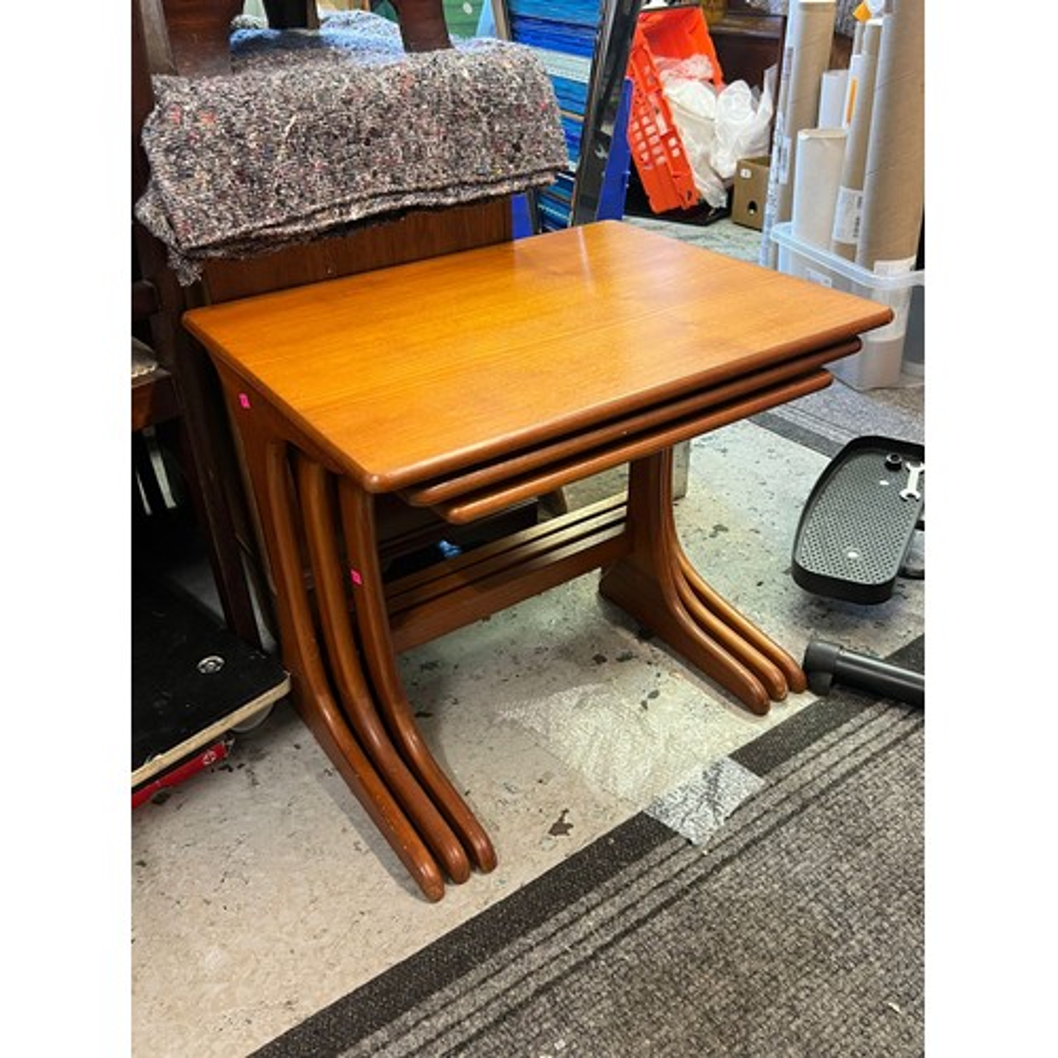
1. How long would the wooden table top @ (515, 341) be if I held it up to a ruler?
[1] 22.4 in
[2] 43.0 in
1
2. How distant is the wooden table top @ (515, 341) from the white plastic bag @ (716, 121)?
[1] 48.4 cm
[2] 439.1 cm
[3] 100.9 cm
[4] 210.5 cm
4
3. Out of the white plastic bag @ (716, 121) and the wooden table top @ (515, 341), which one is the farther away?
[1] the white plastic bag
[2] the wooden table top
1
